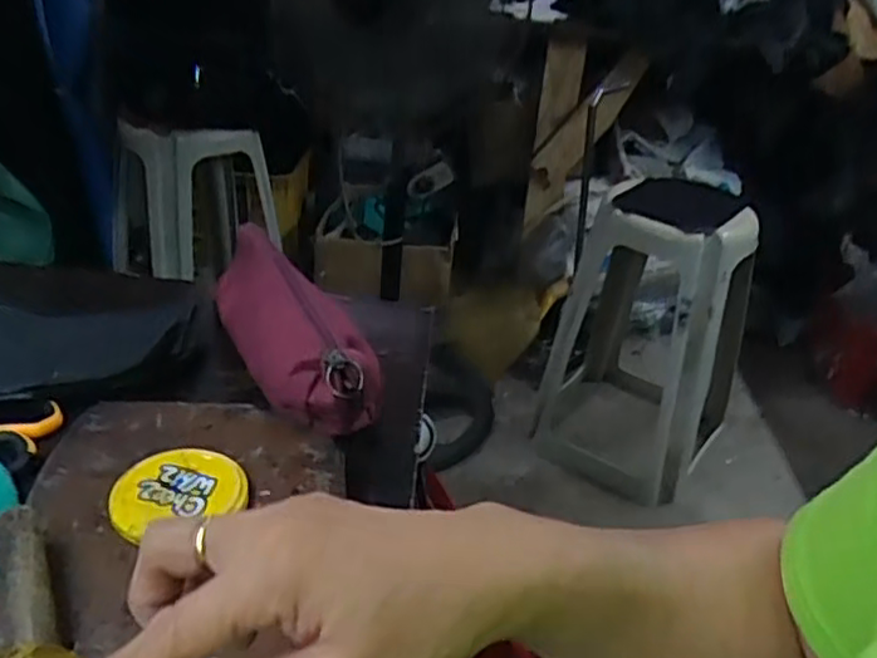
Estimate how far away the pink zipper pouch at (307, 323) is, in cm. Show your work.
Edges: (238, 228), (372, 423)
Real size ~ 17.2 cm
Size in pixels = sqrt((372 - 238)**2 + (423 - 228)**2) = 237 px
Focal length ~ 790 px
Distance from the camera = focal length * real size / size in pixels = 790 * 17.2 / 237 = 57.3 cm
